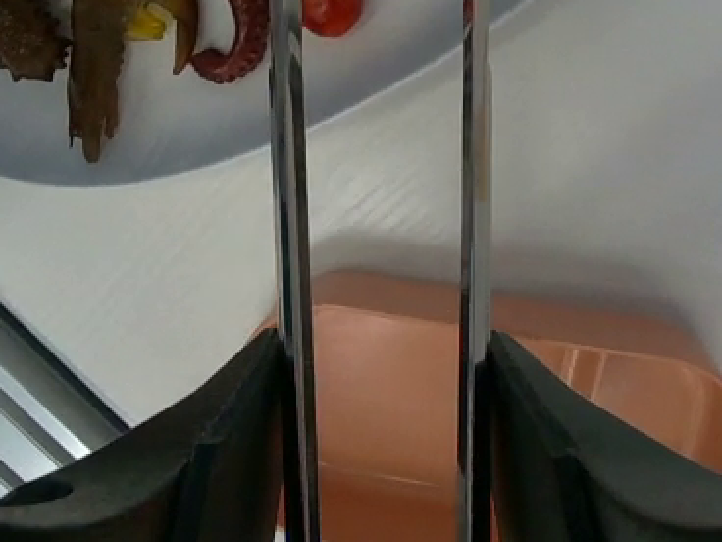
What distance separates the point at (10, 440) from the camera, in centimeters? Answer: 36.0
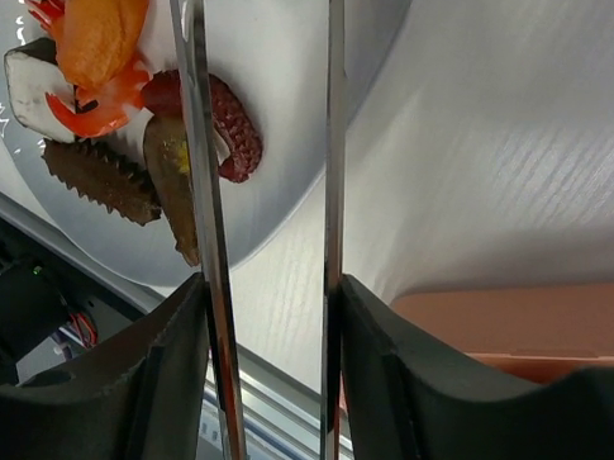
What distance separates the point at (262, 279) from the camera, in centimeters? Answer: 27.3
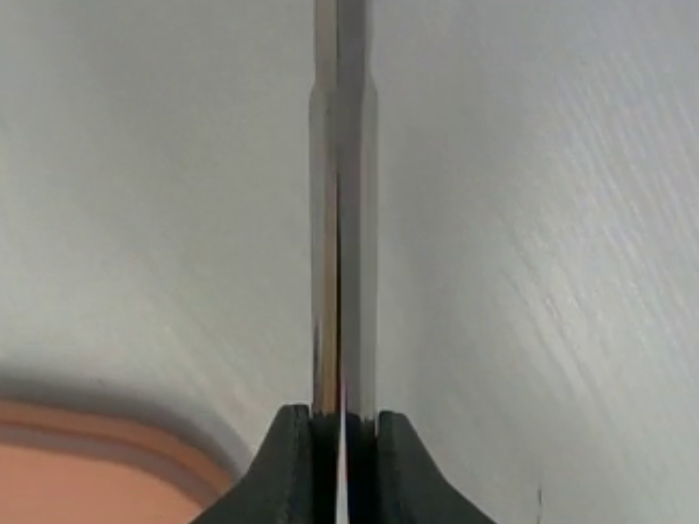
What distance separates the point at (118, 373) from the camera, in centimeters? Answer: 20.5
